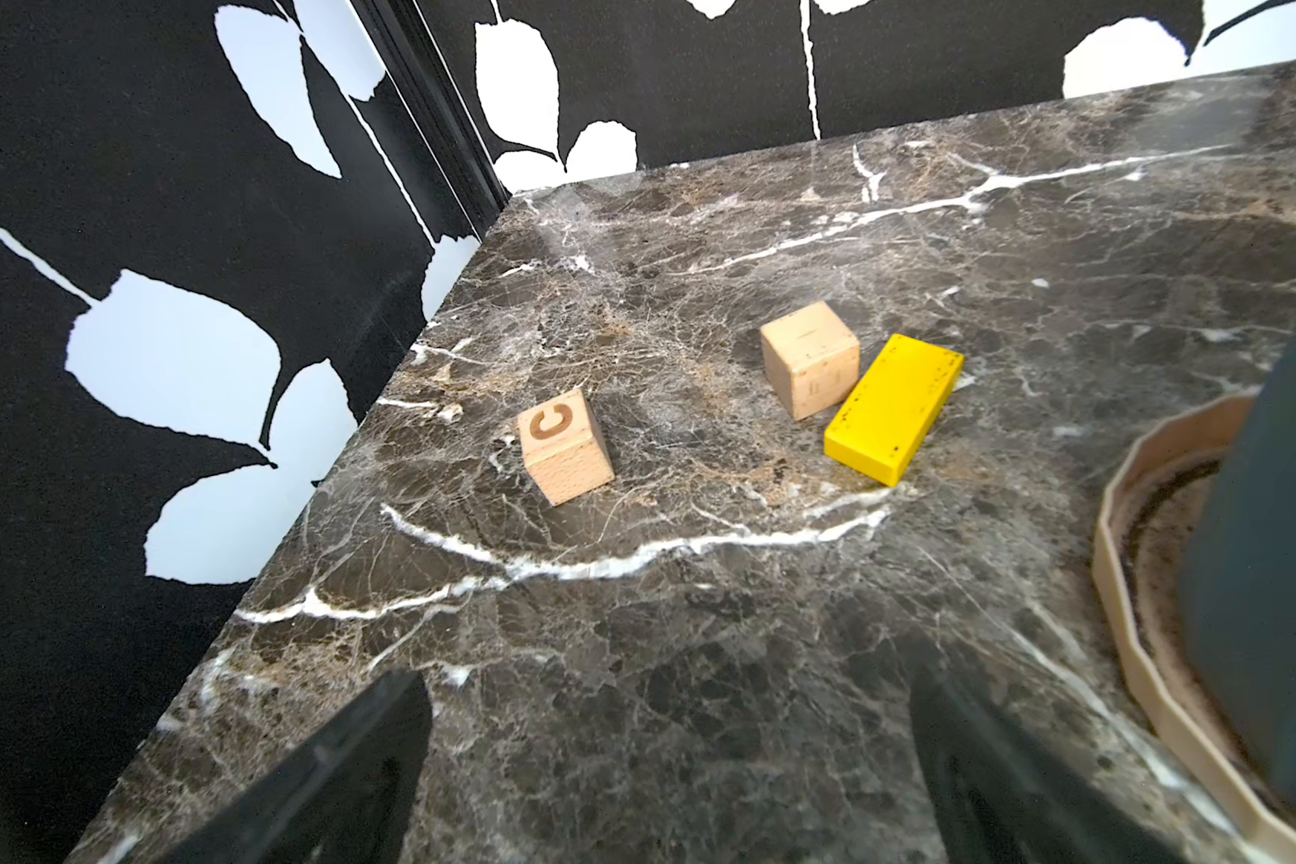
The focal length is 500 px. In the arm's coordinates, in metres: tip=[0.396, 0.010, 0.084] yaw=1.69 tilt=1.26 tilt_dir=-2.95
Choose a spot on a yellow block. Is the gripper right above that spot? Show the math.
Yellow block: pixel (884, 420)
Going straight down, the gripper lands at: (722, 769)
Error right in the picture ≈ 0.072 m
Error up in the picture ≈ 0.094 m
Picture right, in the arm's axes = (cos(yaw), sin(yaw)) = (cos(1.69), sin(1.69)) = (-0.119, 0.993)
Picture up, in the arm's axes = (-sin(yaw), cos(yaw)) = (-0.993, -0.119)
Move = error right · picture right + error up · picture up = 0.072 · (-0.119, 0.993) + 0.094 · (-0.993, -0.119) = (-0.102, 0.060) m
Target = tip + move = (0.396, 0.010) + (-0.102, 0.060) = (0.294, 0.070) m
Length of the move = √((-0.102)² + 0.060²) = 0.118 m
Lined up (within 0.02 m)? 0.118 ≥ 0.02, so no
